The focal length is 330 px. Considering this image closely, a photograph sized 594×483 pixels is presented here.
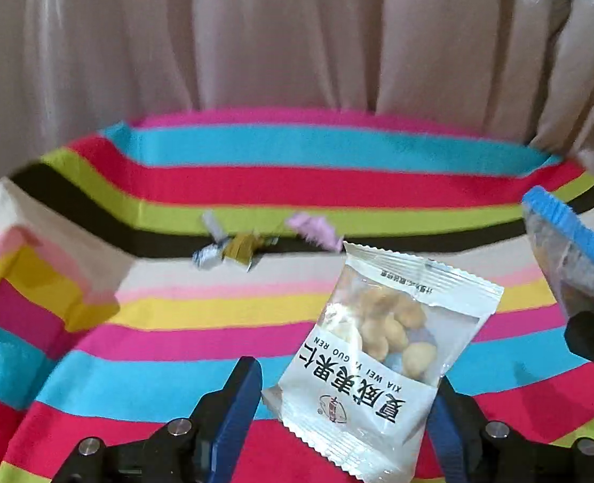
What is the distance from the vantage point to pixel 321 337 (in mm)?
123

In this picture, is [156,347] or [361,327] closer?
[361,327]

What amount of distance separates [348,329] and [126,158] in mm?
447

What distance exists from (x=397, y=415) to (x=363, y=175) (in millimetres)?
423

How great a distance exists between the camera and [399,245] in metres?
0.436

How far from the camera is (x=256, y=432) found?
217 mm

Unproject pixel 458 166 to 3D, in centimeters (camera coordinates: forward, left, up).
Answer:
(48.5, -26.1, 13.0)

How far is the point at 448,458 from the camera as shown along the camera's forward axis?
71 mm

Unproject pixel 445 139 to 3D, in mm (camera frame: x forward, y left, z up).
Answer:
(484, -237, 174)

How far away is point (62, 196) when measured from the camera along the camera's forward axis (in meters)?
0.306

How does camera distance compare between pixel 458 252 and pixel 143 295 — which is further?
pixel 458 252

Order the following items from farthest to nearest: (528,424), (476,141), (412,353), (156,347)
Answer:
(476,141) → (156,347) → (528,424) → (412,353)

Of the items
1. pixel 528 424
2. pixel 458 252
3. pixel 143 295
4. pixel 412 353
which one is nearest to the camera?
pixel 412 353

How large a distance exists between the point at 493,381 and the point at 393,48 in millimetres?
459

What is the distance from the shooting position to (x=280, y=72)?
1.488ft

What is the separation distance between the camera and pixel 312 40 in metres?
0.417

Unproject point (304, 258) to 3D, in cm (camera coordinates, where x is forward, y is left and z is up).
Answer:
(41.3, -0.9, -2.1)

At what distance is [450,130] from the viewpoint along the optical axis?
483mm

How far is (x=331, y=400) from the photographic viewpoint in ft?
0.357

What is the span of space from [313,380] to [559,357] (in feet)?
1.015

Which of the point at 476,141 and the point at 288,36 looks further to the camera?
the point at 476,141

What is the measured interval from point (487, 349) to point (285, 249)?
0.895 feet

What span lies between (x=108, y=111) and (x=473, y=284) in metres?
0.563
